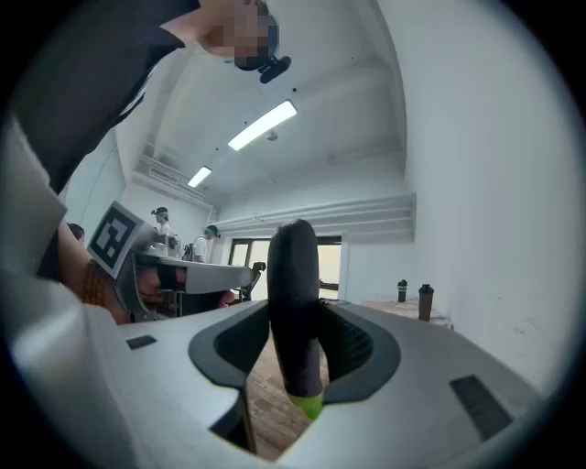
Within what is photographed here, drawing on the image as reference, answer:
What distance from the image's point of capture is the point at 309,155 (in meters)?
2.596

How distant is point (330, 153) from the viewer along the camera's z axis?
2.478 m

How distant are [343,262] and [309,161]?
214.3 centimetres

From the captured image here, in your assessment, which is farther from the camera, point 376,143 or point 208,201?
point 208,201

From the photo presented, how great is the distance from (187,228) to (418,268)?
214.08 inches

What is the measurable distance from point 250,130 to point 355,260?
241.2 cm

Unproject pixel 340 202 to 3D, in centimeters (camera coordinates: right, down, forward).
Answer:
(61.1, -35.6, 174.9)

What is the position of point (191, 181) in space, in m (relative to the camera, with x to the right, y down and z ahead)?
(-2.539, -1.200, 2.889)

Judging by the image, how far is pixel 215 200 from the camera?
14.659 feet

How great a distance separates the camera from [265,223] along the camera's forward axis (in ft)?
10.441

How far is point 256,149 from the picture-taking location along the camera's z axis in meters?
2.568

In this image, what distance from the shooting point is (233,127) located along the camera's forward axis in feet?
6.929

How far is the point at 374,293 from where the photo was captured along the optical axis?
166.2cm

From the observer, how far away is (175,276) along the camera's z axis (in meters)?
0.108

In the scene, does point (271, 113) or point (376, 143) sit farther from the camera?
point (376, 143)

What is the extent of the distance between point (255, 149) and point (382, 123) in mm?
2407

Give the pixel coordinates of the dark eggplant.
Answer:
(296, 311)

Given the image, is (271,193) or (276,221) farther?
(271,193)
